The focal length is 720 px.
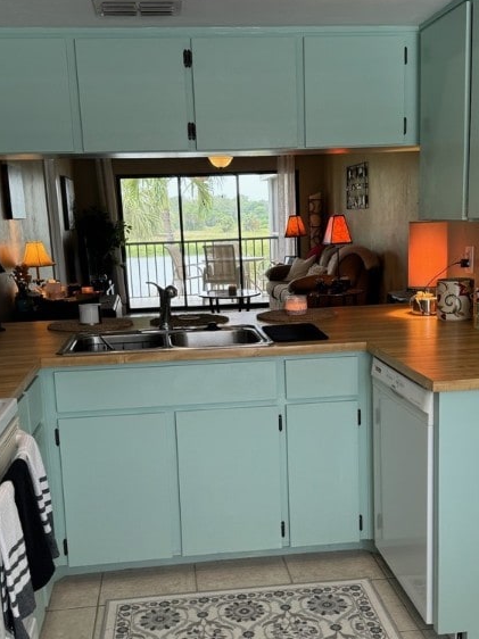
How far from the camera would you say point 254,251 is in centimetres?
931

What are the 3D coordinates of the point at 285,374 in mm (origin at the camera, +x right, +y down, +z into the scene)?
(180, 218, 2849)

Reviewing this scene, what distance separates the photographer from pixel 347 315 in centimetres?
351

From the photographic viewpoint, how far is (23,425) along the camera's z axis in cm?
242

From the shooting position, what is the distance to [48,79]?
9.84ft

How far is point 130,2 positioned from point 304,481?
1935mm

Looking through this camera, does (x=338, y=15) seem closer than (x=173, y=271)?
Yes

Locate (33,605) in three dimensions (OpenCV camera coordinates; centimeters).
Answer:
(-53, 73, 182)

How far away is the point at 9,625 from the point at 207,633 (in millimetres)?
972

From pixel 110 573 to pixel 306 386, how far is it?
1136 mm

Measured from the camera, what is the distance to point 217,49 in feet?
10.0

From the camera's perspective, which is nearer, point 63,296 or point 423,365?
point 423,365

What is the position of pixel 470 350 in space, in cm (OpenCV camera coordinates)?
(83, 11, 257)

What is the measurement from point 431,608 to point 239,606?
73 centimetres

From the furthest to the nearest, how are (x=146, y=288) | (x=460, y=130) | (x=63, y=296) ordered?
(x=146, y=288)
(x=63, y=296)
(x=460, y=130)

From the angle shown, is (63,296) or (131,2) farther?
(63,296)

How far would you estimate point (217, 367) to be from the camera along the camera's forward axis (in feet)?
9.23

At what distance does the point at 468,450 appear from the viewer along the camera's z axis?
222cm

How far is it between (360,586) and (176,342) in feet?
4.38

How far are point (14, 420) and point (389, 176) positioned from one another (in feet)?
18.2

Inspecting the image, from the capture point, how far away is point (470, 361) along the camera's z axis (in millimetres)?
2407

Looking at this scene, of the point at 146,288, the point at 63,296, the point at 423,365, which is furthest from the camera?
the point at 146,288

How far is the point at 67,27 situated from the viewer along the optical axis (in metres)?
2.97
